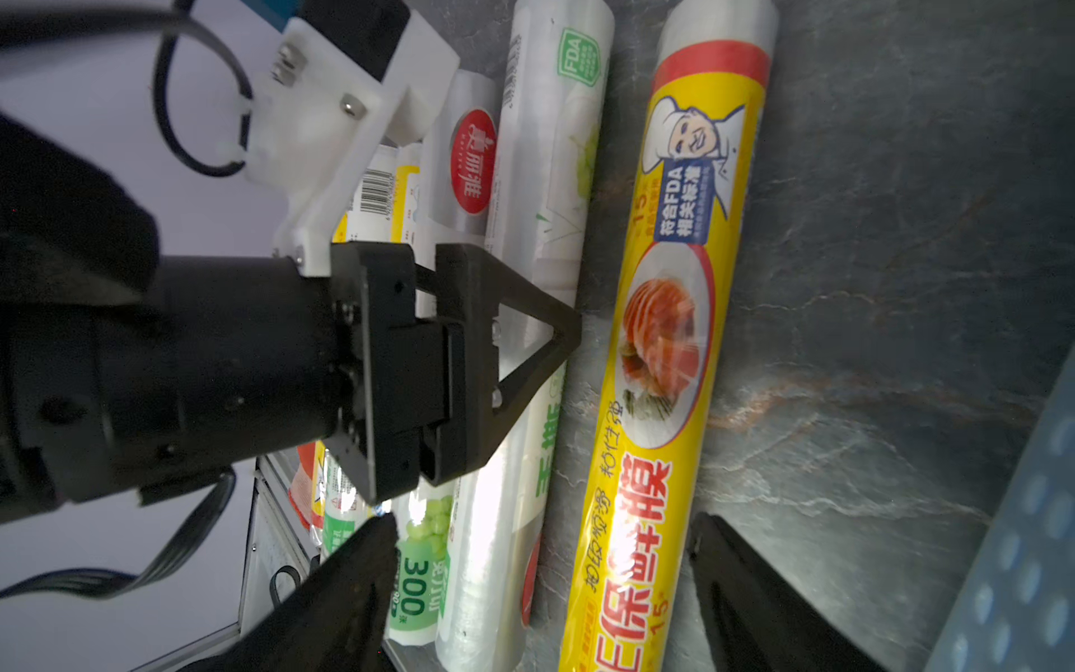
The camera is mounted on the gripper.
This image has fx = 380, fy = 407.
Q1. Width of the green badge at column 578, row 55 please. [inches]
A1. 0.8 in

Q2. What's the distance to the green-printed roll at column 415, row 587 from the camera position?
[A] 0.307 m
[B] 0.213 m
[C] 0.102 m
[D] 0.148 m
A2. B

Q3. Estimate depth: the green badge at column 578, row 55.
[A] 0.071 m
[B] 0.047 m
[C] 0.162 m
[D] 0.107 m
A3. C

